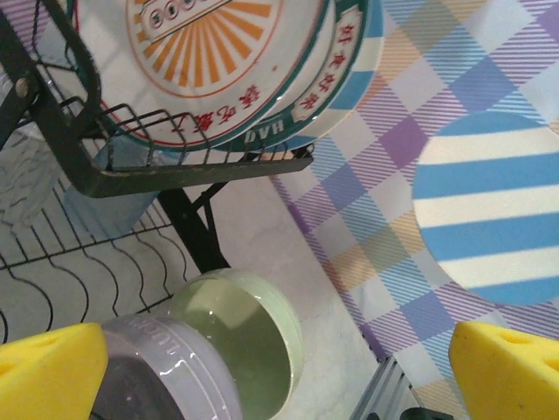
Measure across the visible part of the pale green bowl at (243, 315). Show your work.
Actual size ~ 13.4 cm
Opposite edges: (205, 274), (290, 394)
Apparent size = sqrt((290 - 205)**2 + (394 - 274)**2) = 147 px
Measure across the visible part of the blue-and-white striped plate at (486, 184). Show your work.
Actual size ~ 19.3 cm
Opposite edges: (486, 112), (486, 298)
Apparent size = 298 - 112 = 186 px
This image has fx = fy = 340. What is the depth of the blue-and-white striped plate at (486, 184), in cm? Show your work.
Distance from the camera = focal length * actual size / apparent size = 340 * 19.3 / 186 = 35.3 cm
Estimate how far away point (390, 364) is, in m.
0.77
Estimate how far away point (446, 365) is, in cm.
74.8
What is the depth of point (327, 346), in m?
0.63
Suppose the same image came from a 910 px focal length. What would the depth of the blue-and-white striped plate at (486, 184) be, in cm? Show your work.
Distance from the camera = focal length * actual size / apparent size = 910 * 19.3 / 186 = 94.4 cm
